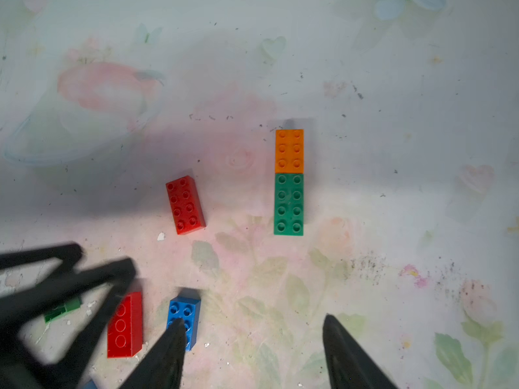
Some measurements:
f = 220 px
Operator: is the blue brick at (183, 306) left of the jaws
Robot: Yes
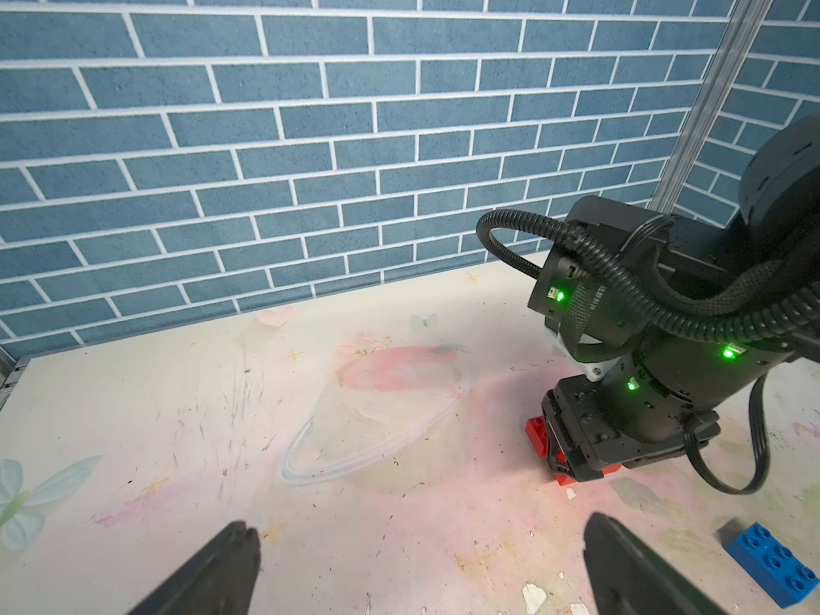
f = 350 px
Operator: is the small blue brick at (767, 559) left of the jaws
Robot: No
